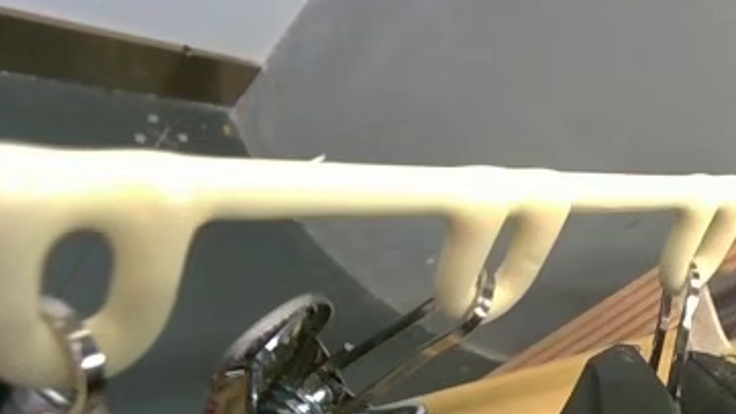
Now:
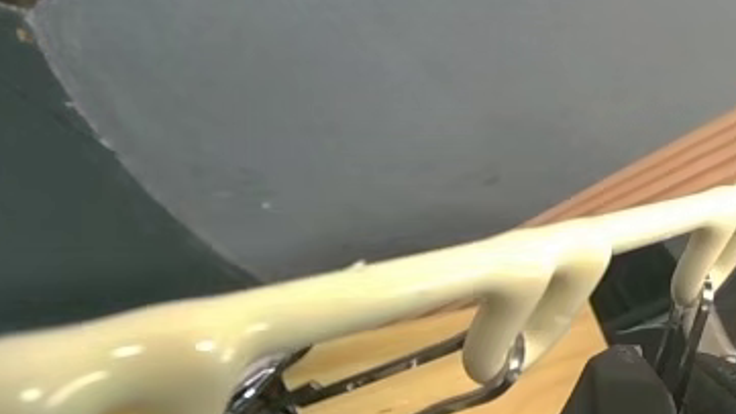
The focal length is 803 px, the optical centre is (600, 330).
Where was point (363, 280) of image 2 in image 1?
moved
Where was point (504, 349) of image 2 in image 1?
moved
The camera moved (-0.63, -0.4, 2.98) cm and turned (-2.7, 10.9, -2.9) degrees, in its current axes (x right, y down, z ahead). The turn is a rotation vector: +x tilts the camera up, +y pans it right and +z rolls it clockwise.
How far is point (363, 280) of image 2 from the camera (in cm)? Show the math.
In image 1: it moved, so can't triangulate
Estimated depth ≈ 6.8 cm
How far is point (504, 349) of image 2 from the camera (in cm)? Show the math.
In image 1: it moved, so can't triangulate
Estimated depth ≈ 8.3 cm
